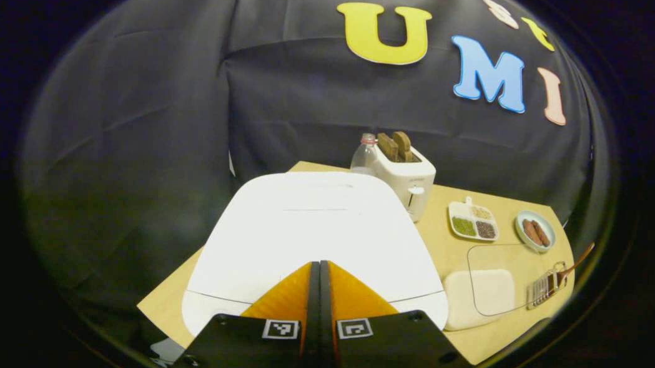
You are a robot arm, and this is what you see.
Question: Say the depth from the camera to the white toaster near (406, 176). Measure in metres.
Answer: 0.419 metres

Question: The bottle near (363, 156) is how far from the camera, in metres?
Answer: 0.472 metres

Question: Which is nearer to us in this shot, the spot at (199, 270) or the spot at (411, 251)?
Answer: The spot at (199, 270)

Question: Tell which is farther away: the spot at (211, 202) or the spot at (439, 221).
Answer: The spot at (211, 202)

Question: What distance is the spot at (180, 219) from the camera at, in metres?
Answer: 0.660 metres

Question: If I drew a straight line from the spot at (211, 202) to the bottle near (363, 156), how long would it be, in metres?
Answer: 0.735 metres

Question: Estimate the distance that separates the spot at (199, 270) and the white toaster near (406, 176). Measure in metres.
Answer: 0.420 metres

